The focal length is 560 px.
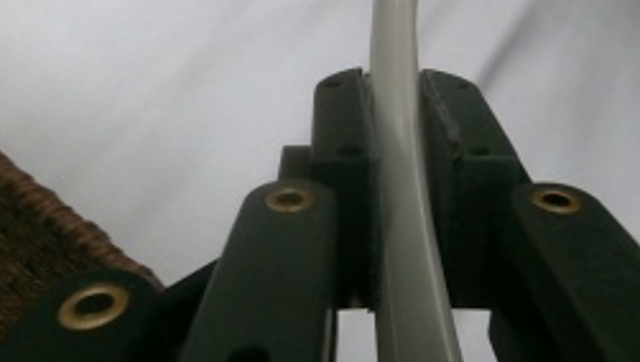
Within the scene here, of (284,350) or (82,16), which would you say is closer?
(284,350)

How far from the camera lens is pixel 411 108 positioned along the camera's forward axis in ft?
0.33

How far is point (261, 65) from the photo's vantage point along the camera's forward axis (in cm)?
35.0

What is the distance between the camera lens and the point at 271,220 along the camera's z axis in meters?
0.08

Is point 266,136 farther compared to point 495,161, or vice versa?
point 266,136

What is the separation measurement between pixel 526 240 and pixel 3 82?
34.4cm

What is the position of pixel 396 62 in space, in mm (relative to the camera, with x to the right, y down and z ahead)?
(15, -23, 105)

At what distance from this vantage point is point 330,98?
0.353ft

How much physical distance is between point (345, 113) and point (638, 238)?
28.0 cm

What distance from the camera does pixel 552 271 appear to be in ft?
0.21

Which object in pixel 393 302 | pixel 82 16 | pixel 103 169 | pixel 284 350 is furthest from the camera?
pixel 82 16

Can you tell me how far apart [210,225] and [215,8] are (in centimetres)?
15.3

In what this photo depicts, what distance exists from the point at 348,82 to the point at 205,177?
0.699 ft

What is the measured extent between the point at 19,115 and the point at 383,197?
0.30m

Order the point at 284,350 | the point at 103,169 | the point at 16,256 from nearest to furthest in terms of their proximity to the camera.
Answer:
the point at 284,350, the point at 16,256, the point at 103,169

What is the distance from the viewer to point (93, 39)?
1.159 feet

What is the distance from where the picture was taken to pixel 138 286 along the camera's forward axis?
0.07 metres

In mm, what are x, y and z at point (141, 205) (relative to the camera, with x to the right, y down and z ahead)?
(-95, 13, 305)

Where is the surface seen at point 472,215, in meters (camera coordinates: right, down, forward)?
(0.024, 0.005, 0.086)

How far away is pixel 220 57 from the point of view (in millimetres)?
351

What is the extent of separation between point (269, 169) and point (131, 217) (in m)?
0.08

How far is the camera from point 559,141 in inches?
13.21

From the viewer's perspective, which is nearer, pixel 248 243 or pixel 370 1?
pixel 248 243
